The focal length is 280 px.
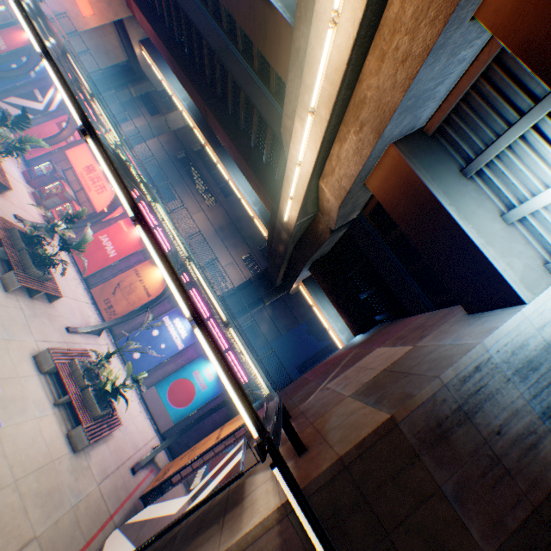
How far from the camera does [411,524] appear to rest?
5.75 metres

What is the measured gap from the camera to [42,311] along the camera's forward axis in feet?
41.1

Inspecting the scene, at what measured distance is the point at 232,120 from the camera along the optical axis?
2189 centimetres

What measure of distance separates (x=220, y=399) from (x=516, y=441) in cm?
1441

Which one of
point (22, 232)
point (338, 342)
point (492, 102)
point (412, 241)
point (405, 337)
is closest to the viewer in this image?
point (492, 102)

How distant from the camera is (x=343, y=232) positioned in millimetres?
16391

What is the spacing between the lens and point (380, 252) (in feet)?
52.4

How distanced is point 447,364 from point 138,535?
829 cm

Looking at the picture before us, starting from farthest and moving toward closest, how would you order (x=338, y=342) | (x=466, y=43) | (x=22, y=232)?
(x=338, y=342) > (x=22, y=232) > (x=466, y=43)

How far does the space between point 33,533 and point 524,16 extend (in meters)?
15.4

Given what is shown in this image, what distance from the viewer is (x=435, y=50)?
18.1ft

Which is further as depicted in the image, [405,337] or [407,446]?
[405,337]

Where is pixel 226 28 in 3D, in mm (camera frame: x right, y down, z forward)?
(-2894, -14675, 16391)

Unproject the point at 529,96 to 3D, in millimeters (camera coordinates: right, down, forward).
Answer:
(5872, -4124, 6359)

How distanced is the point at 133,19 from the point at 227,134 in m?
20.2

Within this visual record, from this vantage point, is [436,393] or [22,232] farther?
[22,232]

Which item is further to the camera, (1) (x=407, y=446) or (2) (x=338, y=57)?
(2) (x=338, y=57)

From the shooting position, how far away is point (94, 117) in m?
20.6

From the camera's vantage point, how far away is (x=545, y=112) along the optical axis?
6.04 m

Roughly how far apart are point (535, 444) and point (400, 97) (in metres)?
8.68

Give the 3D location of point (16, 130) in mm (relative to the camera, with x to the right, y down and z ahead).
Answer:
(-13756, -7713, 14648)

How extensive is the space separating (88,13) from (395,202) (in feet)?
115

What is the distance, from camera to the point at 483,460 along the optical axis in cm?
620
